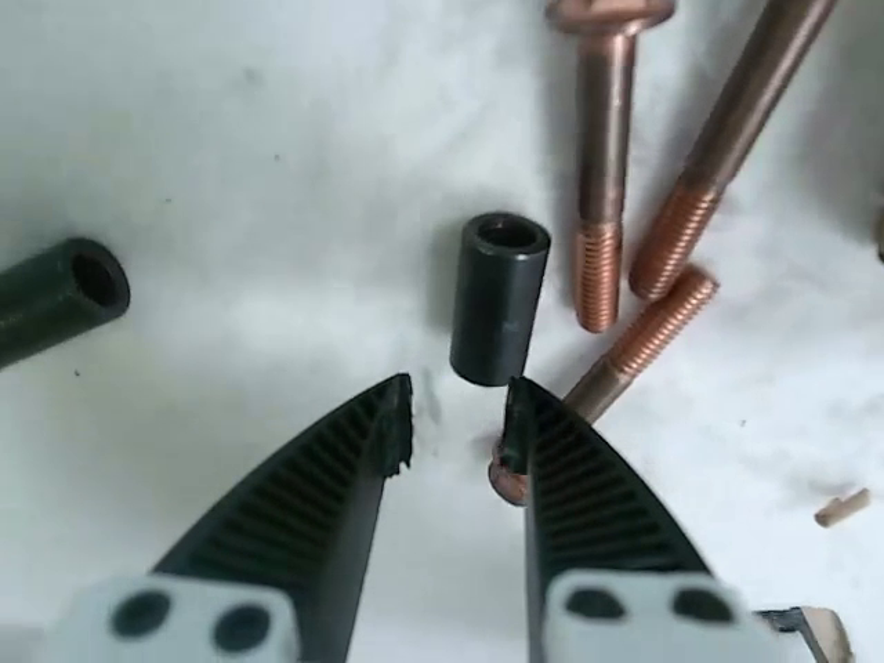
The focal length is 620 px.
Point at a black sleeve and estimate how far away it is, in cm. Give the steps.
Location: (497, 296)
Opposite edges: (486, 386), (509, 212)
Apparent size = sqrt((509 - 486)^2 + (386 - 212)^2) = 176 px
Real size: about 4.1 cm
Distance from the camera = focal length * real size / apparent size = 620 * 4.1 / 176 = 14.4 cm
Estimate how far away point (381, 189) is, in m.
0.133
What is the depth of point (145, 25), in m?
0.114
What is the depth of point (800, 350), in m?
0.161
